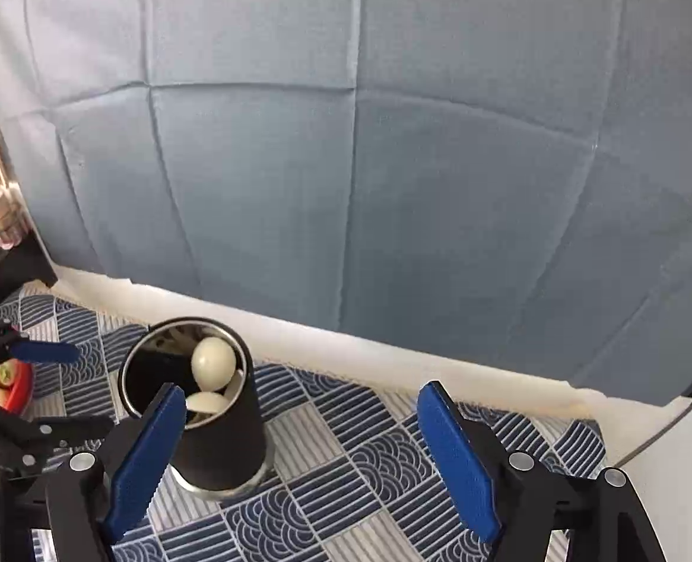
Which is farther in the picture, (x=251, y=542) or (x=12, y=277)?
(x=12, y=277)

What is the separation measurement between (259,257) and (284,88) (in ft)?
0.660

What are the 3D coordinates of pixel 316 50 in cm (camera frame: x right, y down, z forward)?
(-1.8, -18.7, 25.3)

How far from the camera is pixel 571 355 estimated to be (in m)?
0.404

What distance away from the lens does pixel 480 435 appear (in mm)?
93

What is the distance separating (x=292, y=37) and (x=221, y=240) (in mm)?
246

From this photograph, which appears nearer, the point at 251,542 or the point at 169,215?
the point at 251,542

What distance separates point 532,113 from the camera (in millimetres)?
246

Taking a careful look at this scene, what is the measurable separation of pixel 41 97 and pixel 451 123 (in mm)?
491

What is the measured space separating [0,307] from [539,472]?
74.3 centimetres

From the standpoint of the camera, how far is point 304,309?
45.9 cm

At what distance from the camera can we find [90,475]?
0.061 metres

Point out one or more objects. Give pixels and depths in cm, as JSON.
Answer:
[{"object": "holder", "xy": [221, 450], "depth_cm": 24.7}, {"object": "blue fabric backdrop", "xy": [358, 136], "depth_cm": 29.6}]

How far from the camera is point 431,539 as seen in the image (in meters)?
0.297

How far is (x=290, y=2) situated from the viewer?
229mm

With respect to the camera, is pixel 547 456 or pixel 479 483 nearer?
pixel 479 483

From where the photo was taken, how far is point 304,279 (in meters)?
0.422

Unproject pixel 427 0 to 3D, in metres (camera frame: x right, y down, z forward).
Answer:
(0.069, -0.210, 0.211)
